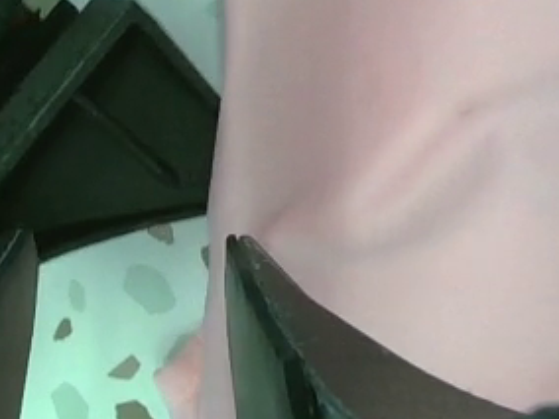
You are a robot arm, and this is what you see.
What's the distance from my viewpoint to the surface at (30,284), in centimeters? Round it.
It's roughly 14 centimeters from the lens.
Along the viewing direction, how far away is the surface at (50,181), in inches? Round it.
The camera is 7 inches from the surface at (50,181).
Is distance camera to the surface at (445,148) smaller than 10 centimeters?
No.
